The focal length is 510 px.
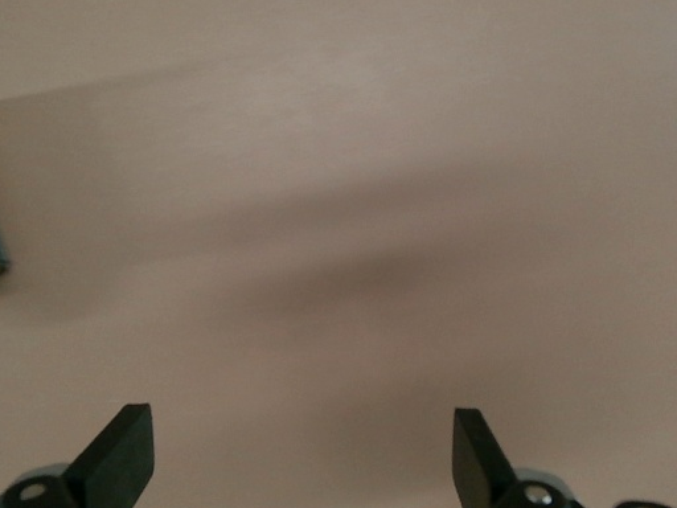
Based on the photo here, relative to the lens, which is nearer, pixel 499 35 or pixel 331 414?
pixel 499 35

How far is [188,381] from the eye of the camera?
536 mm

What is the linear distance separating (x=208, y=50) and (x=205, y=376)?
12.67 inches

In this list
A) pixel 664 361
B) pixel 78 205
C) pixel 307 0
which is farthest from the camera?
pixel 664 361

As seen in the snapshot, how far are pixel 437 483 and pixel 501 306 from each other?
21.0cm

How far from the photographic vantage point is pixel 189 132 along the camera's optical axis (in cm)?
47.9

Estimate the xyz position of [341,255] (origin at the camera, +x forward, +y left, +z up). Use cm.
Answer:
(50.7, -0.3, -0.1)

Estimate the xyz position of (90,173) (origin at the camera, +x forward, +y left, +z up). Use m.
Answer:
(0.487, 0.238, 0.077)

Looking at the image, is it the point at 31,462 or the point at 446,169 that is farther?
the point at 31,462

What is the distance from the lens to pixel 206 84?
46.9 centimetres

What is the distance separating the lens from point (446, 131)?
480 millimetres

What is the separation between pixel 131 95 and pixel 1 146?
0.14m

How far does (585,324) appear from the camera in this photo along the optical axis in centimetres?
52.5

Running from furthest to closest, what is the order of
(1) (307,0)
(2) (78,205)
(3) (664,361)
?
(3) (664,361), (2) (78,205), (1) (307,0)

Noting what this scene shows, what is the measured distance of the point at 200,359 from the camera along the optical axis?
53.0 cm

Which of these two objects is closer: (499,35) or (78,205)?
(499,35)

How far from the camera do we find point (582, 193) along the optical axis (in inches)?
19.45

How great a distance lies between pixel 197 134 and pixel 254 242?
0.12 metres

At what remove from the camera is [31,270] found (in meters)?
0.51

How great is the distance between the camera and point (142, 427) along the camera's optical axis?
0.14m

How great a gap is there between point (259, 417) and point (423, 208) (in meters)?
0.28

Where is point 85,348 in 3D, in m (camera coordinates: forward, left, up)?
(0.528, 0.259, -0.097)

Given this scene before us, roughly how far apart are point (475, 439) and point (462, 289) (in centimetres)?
39.6
